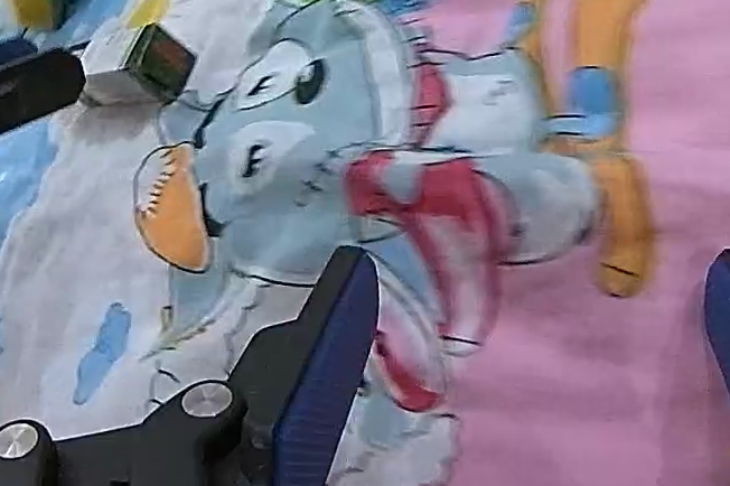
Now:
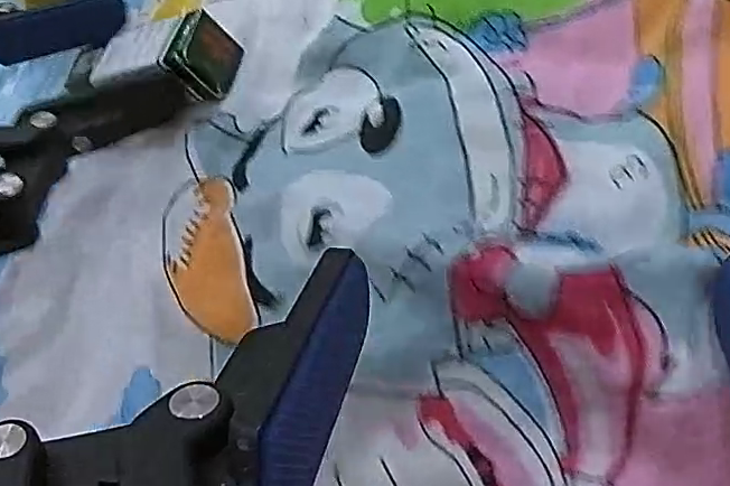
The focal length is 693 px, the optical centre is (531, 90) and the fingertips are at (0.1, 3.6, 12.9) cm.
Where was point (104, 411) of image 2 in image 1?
[83, 348]
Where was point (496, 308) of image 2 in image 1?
[380, 201]
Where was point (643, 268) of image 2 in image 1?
[501, 160]
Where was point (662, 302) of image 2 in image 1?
[510, 182]
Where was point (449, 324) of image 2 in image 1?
[347, 220]
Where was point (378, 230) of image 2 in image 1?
[297, 153]
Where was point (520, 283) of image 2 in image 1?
[398, 177]
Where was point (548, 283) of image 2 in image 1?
[414, 173]
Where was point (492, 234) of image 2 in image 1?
[383, 148]
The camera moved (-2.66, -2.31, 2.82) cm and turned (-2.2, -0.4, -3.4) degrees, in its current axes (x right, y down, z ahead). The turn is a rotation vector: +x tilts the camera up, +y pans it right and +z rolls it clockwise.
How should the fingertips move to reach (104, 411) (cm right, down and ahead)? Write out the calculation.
Same point in image 1: (83, 348)
Lens distortion: too large to triangulate
Estimated depth ≈ 14.9 cm
Right of the camera ≈ -11.7 cm
Down from the camera ≈ 8.8 cm
From the fingertips = (right, down, depth) - fingertips = (-11.7, 8.8, 14.9) - (0.1, 3.6, 12.9) = (-11.8, 5.2, 2.0) cm
Is that point where the fingertips would close? no
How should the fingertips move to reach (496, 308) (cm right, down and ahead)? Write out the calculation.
Same point in image 1: (380, 201)
Lens distortion: small
Without the rotation = (380, 201) rotated by (2.2, 0.4, 3.4) degrees = (380, 165)
Parallax in y = 165 - 308 = -143 px
Pixels from centre = 165 - 90 = 75 px
Depth = (focal length × move down - pixels from centre × move ahead) / parallax = (693 × (-2.31) - 75 × 2.82) / (-143) = (-1600.83 - 211.5) / (-143) = -1812.33 / (-143) = 12.7 cm
Right of the camera = (x - centre x) × depth / focal length = (496 - 531) × 12.7 / 693 = -0.6 cm
Down from the camera = (y - centre y) × depth / focal length = (308 - 90) × 12.7 / 693 = 4.0 cm
From the fingertips = (right, down, depth) - fingertips = (-0.6, 4.0, 12.7) - (0.1, 3.6, 12.9) = (-0.7, 0.4, -0.2) cm
Is that point where the fingertips would close? yes
